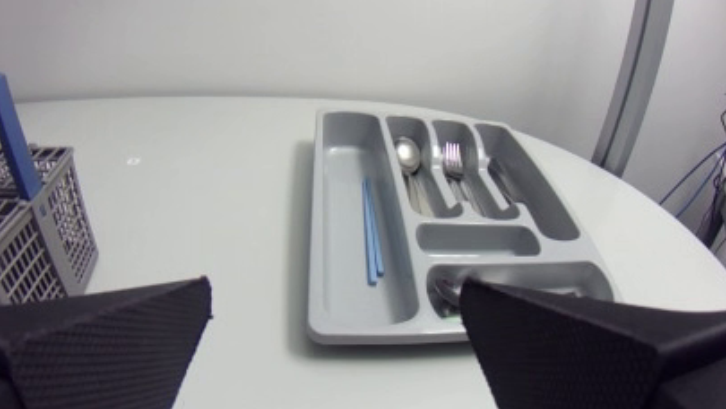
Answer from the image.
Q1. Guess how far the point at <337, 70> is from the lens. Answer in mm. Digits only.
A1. 743

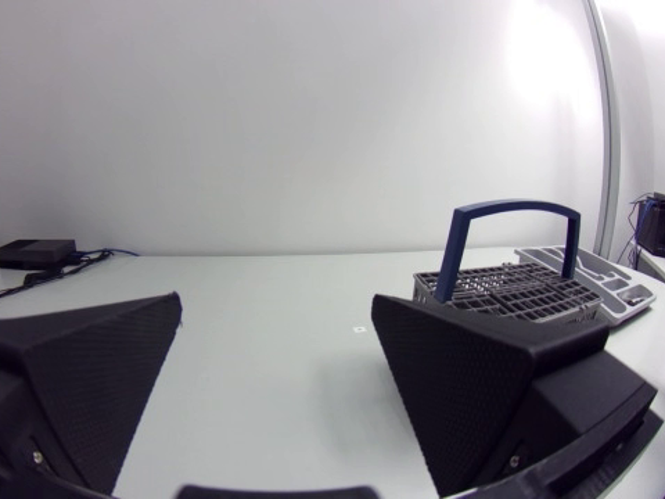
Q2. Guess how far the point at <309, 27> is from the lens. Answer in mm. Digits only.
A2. 640

